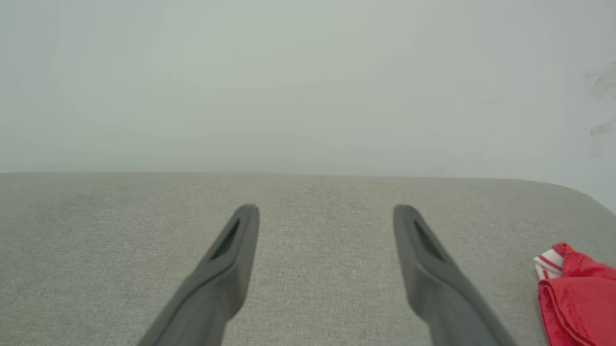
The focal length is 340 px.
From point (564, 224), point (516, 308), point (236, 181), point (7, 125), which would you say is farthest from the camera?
point (7, 125)

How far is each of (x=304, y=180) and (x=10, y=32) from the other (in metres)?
0.623

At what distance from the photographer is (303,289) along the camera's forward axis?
12.00 inches

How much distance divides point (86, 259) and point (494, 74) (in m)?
0.638

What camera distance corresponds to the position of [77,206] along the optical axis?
461 millimetres

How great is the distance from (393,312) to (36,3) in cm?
76.3

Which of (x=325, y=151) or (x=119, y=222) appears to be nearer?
(x=119, y=222)

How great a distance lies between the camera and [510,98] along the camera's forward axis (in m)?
0.586

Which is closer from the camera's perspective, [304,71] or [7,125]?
[304,71]

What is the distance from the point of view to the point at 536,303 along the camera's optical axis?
284 millimetres

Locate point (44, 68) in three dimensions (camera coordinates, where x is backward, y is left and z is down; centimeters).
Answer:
(-67.0, 50.2, -19.9)

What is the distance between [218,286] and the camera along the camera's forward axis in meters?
0.079

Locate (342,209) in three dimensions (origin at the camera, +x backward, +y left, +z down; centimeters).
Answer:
(-42.1, -4.3, 4.5)

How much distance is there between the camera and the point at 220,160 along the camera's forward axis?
2.332 feet

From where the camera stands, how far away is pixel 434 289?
79 mm

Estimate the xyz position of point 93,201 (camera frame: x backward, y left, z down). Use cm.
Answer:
(-46.9, 28.9, 3.9)

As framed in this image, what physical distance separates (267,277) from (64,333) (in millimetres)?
172

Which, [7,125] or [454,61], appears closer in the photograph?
[454,61]

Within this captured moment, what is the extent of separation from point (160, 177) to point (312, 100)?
0.288 meters

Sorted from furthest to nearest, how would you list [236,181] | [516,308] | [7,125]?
[7,125] > [236,181] > [516,308]

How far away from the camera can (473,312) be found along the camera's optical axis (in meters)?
0.069

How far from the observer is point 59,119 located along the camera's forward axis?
2.353ft

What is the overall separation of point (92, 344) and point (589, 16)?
76.1 cm
